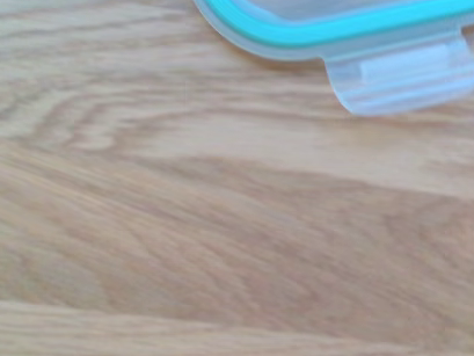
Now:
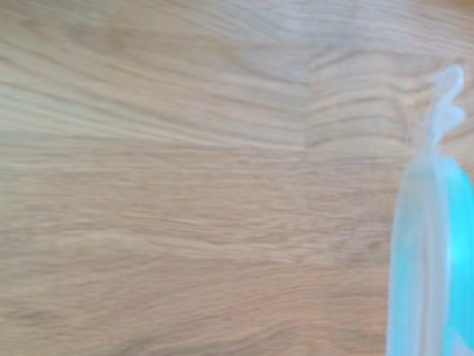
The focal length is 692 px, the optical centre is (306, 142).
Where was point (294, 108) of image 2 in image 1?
out of view
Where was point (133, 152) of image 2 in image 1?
out of view
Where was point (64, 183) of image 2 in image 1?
out of view
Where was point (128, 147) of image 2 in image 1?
out of view
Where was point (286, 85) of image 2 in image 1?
out of view
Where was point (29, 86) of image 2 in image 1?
out of view
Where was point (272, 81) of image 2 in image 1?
out of view
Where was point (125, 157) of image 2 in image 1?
out of view
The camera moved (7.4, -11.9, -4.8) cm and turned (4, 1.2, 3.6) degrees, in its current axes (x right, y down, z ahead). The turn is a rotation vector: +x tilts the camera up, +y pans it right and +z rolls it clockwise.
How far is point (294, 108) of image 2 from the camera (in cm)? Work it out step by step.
Same point in image 1: out of view, so can't triangulate
Depth by eye ≈ 32.1 cm
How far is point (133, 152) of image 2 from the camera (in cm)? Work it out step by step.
Same point in image 1: out of view, so can't triangulate
Depth by eye ≈ 31.0 cm
